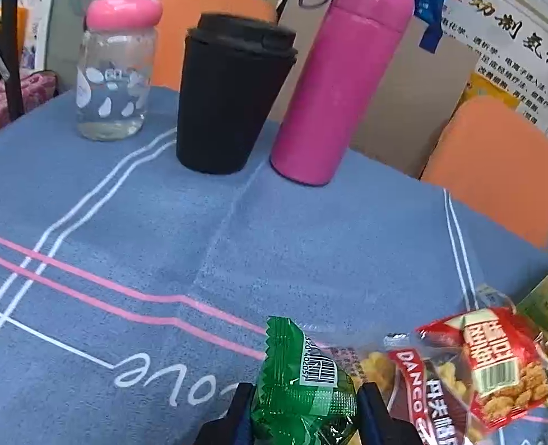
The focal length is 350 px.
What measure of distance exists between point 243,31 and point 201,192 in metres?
0.12

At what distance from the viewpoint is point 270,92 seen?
0.26m

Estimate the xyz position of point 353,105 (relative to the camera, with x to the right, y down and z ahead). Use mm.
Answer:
(62, -99, 270)

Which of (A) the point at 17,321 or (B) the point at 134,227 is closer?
(A) the point at 17,321

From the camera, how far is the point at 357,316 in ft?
0.68

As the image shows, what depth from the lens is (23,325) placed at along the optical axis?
0.455 ft

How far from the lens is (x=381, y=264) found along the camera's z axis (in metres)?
0.26

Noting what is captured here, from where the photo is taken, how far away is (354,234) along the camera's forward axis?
275mm

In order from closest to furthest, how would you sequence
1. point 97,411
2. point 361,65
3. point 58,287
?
point 97,411, point 58,287, point 361,65

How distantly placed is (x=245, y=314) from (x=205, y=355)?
0.114ft

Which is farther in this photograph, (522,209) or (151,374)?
(522,209)

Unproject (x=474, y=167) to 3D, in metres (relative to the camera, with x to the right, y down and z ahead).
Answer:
(0.397, -0.132, 0.616)

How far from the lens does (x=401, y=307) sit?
223 mm

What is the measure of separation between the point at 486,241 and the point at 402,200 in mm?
120

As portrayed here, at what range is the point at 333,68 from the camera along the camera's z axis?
0.25m

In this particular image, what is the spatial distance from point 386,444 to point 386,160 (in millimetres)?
764

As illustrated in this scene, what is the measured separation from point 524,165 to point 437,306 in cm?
58.8

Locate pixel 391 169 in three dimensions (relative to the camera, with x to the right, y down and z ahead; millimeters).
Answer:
(144, -70, 412)

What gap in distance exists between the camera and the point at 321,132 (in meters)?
0.28

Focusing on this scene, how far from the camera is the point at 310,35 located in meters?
0.64

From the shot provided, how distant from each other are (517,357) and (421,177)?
540 millimetres

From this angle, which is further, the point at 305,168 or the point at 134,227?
the point at 305,168

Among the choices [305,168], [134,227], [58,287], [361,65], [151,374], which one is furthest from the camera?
[305,168]
